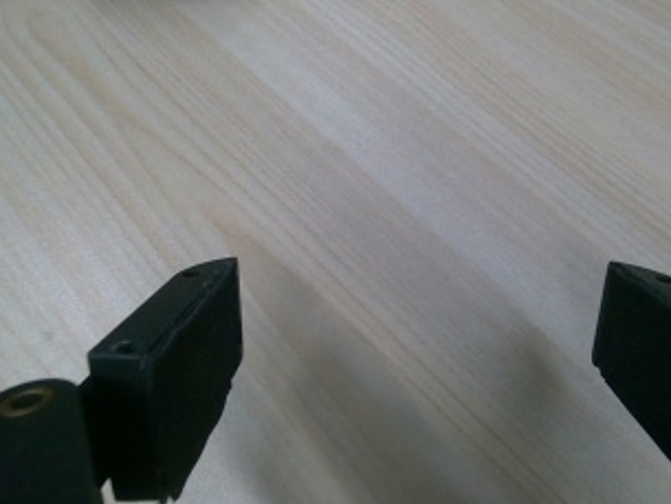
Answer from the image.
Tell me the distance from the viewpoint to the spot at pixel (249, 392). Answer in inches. 5 inches
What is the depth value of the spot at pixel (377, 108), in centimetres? 14 centimetres
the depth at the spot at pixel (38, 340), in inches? 5 inches
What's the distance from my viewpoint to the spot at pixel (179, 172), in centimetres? 14 centimetres
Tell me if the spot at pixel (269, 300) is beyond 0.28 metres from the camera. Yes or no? no
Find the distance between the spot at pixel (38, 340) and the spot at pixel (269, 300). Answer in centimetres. 6 centimetres
